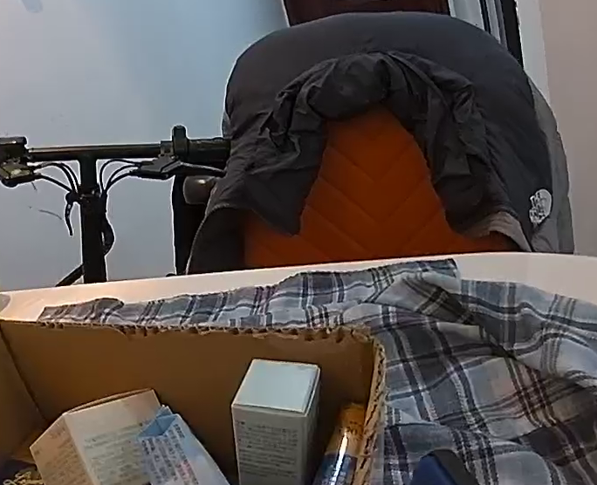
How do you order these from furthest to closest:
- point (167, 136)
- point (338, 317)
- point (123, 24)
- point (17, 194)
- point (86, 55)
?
point (167, 136)
point (123, 24)
point (86, 55)
point (17, 194)
point (338, 317)

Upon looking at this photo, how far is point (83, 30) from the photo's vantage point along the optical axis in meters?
1.43

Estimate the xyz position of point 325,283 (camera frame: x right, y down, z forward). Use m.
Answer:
(0.022, 0.033, 0.437)

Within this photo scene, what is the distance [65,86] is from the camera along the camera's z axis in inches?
52.87

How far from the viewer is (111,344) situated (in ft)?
0.78

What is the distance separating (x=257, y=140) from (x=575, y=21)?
1.02 m

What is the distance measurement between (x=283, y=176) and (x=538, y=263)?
335 millimetres

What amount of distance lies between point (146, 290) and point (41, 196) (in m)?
0.91

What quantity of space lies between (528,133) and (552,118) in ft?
0.34

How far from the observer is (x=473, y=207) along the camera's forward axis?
613mm

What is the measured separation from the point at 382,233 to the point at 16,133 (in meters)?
0.94

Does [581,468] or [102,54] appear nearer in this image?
[581,468]

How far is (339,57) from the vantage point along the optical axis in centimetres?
65.0

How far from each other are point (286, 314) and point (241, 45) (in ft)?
8.73

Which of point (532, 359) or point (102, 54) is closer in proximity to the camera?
point (532, 359)

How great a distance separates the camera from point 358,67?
62.8cm

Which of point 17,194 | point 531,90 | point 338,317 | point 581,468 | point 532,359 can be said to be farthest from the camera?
point 17,194

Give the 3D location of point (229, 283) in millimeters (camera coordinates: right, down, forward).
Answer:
(-61, 36, 468)

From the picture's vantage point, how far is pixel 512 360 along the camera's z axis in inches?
11.62

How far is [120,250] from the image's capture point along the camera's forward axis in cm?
156.1

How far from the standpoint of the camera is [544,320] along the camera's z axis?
11.35 inches

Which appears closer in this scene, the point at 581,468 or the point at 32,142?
the point at 581,468

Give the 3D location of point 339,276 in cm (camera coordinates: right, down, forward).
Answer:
(3.4, 2.8, 44.5)
